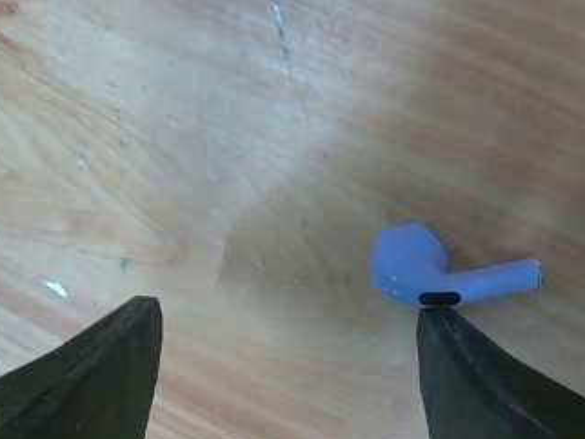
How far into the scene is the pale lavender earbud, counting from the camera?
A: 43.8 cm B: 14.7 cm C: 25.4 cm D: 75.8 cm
B
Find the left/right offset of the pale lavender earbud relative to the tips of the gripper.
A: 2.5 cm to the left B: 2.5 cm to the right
B
